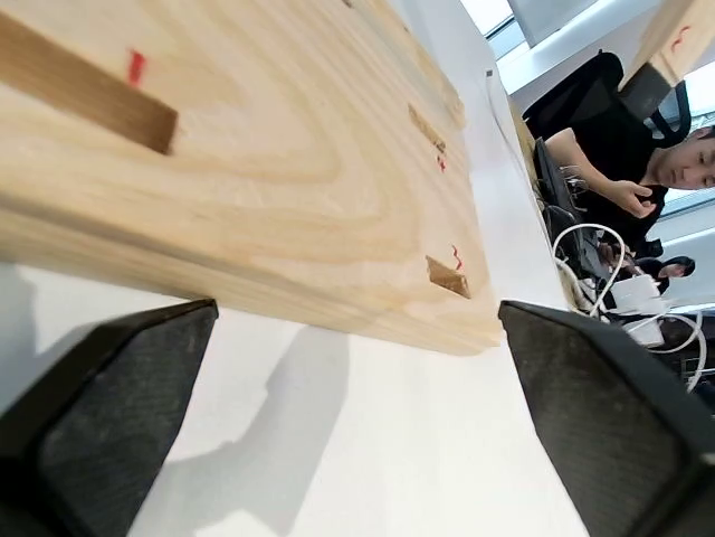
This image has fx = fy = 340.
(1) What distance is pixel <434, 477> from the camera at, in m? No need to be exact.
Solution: 0.15
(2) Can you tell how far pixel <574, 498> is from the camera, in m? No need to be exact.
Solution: 0.07
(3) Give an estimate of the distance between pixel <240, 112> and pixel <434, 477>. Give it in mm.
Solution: 156
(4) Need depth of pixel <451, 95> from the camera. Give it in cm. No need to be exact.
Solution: 26
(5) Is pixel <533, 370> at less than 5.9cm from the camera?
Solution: No
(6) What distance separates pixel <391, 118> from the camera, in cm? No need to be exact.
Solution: 17
